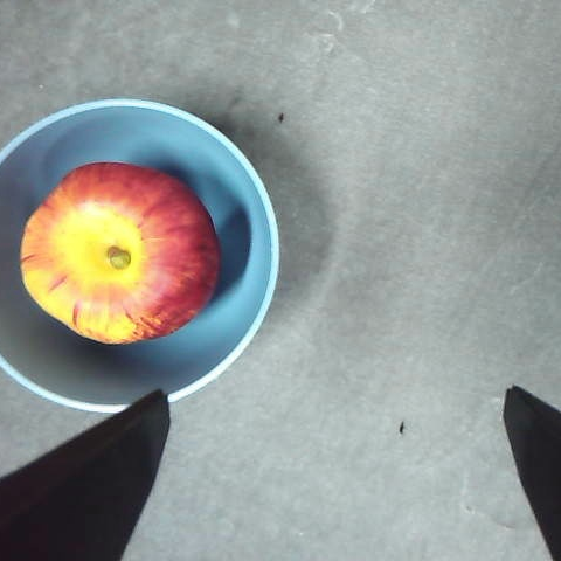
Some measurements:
1. The blue bowl at pixel (x=240, y=205), left or right of the fingertips, and how much in cm? Roughly is fine. Use signs: + is right.
-4
2. For alignment with the apple at pixel (x=118, y=251), how should the TCP move across and up or down in its own frame in cm? Roughly is fine. Count right and up as positive.
-8, 1
3. Teleop check: in the wrist view, should I jog up or down to line up with the blue bowl at pixel (x=240, y=205), and how far in cm? Roughly is fine. Positive means up.
2
4. Suppose you drive the end effector forward by 29 centimeters. Would you still come up short of the blue bowl at pixel (x=240, y=205)?
no
5. What's the approach distance from the fingertips to the apple at pixel (x=118, y=251) in cm? Roughly is fine.
8
